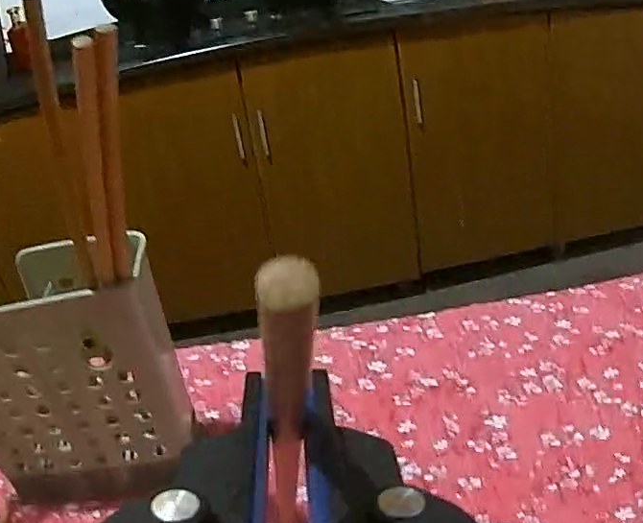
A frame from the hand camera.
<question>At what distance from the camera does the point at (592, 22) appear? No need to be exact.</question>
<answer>I'd estimate 136 centimetres.</answer>
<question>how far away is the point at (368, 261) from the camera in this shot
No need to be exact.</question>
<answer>The point at (368, 261) sits about 159 centimetres away.</answer>
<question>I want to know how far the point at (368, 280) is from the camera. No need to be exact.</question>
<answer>Its depth is about 162 centimetres.</answer>
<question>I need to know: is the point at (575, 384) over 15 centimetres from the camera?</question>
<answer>yep</answer>
